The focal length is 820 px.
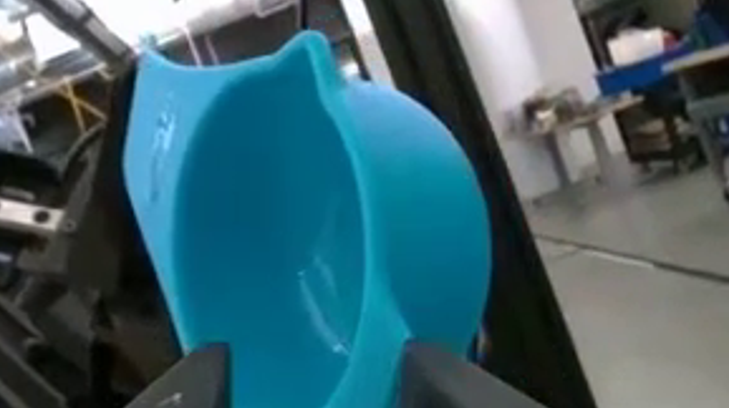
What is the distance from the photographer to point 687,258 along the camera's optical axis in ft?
15.850

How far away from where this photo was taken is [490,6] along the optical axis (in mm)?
6432

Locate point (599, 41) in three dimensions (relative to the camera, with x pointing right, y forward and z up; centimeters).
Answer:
(167.4, 638.0, 118.0)

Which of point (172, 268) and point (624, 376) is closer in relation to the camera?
point (172, 268)

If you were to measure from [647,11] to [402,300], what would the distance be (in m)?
6.643

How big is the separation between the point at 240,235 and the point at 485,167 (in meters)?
0.346

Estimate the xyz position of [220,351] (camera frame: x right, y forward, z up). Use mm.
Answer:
(-18, 100, -18)

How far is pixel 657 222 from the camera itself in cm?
566.2

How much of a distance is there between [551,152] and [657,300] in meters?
2.343

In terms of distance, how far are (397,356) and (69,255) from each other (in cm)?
14.8

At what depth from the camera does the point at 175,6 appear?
500.3 cm

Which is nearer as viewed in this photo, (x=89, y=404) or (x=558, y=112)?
(x=89, y=404)

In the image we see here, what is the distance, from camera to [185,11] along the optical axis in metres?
5.003

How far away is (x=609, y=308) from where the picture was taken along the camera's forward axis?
4410 millimetres

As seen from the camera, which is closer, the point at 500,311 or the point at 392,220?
the point at 392,220

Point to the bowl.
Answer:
(309, 230)

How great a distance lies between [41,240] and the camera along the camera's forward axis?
28.2 centimetres

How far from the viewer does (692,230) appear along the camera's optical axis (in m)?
5.364
